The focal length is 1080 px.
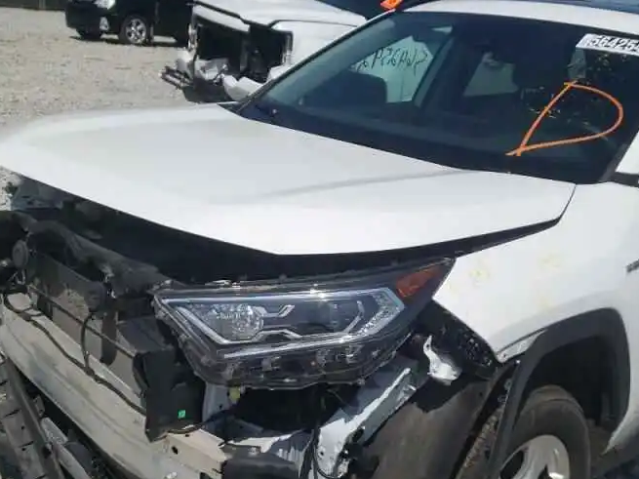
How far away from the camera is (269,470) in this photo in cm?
260

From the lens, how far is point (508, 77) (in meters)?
4.03

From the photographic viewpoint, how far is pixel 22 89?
13867 millimetres

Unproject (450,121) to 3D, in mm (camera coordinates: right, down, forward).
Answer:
(473, -426, 3905)

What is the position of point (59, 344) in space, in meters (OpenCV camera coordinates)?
(-0.78, 0.32, 3.24)

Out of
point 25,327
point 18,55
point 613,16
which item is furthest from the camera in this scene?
point 18,55

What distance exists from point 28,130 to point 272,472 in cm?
167

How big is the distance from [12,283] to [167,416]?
3.72 ft

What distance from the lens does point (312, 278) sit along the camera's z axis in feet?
9.00

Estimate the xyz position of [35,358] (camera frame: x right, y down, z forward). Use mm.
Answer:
(-879, 369, 3343)

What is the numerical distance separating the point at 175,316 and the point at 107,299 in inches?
11.1

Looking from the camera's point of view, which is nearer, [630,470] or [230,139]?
[230,139]

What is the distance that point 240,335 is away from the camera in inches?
105

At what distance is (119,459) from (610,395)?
1556 millimetres

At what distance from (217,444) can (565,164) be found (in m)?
1.56

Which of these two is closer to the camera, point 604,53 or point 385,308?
point 385,308

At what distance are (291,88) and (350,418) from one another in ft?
7.00

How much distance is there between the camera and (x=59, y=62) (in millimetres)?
17793

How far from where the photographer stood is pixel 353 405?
2.71 meters

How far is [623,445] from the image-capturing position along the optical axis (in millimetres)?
3640

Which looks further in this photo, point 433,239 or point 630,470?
point 630,470

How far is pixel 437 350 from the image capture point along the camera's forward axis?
2.79 m

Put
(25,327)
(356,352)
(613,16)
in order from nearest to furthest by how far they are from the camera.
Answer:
(356,352), (25,327), (613,16)
